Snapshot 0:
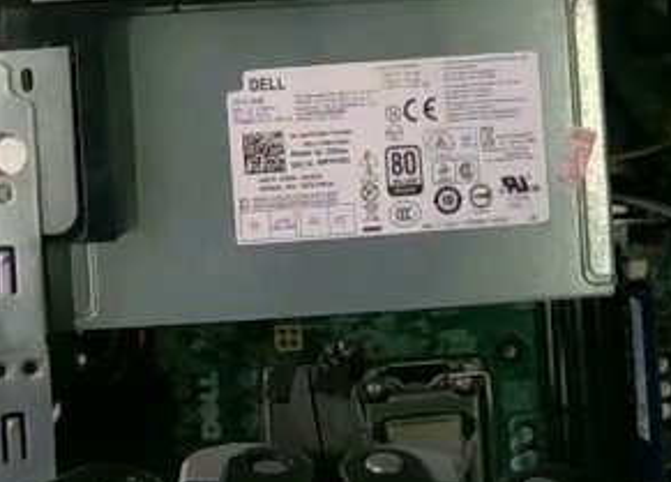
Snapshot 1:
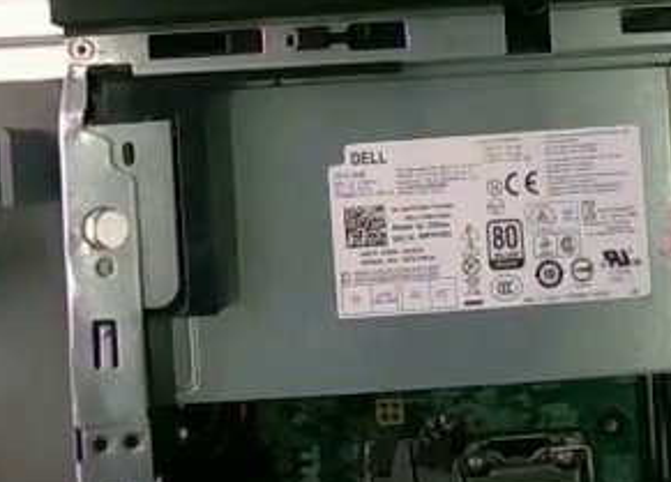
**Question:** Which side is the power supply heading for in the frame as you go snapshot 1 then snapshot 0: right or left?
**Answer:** left

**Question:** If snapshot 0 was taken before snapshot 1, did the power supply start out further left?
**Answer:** yes

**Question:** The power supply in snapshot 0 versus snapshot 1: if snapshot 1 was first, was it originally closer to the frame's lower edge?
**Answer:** yes

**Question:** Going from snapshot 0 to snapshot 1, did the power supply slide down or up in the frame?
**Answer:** down

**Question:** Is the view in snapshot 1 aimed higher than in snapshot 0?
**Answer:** yes

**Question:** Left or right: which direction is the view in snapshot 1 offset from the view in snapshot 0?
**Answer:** left

